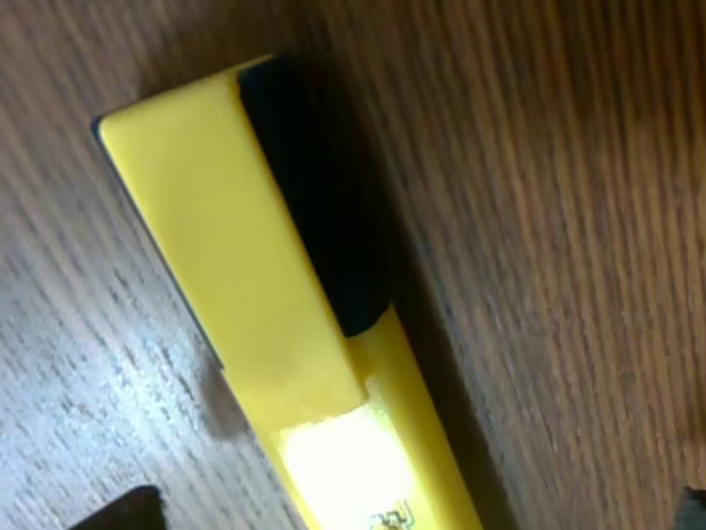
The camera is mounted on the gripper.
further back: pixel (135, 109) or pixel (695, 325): Pixel (695, 325).
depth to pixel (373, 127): 84mm.
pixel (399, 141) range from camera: 84mm.
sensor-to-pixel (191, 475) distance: 113mm.
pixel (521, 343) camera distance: 95mm.
